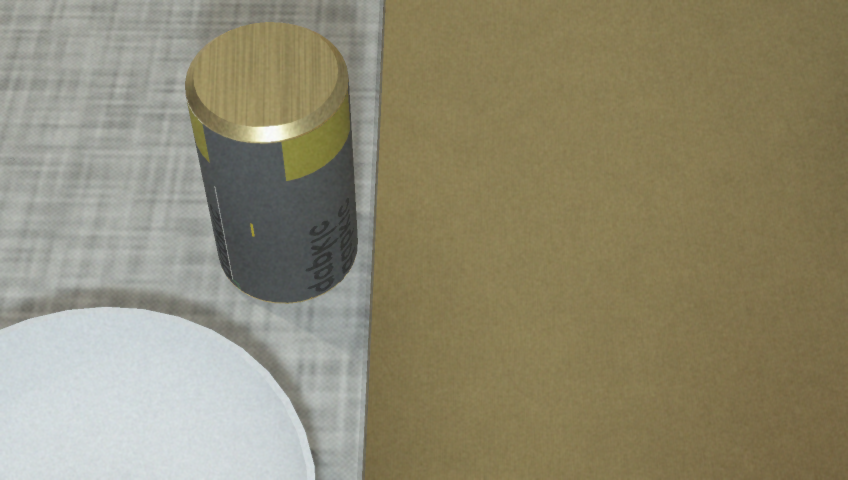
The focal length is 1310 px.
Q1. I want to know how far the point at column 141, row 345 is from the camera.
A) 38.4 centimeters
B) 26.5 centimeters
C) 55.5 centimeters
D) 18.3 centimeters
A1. C)

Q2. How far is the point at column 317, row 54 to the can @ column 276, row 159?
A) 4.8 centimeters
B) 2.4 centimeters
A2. A)

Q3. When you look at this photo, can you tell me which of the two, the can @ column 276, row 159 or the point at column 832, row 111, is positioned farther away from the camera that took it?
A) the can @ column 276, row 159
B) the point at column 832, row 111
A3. B)

